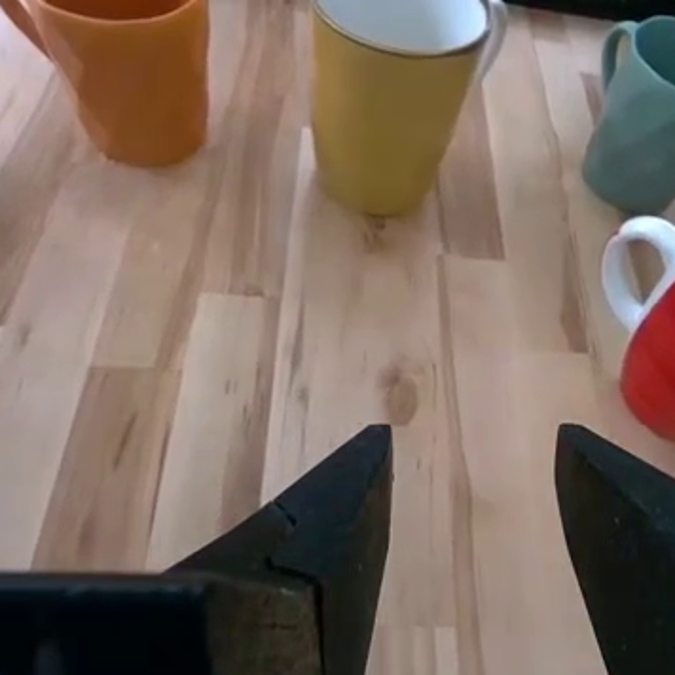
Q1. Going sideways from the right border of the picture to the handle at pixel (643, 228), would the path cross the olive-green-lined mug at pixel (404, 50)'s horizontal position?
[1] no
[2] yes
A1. [1] no

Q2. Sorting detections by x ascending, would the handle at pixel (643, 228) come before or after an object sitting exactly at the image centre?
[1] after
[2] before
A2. [1] after

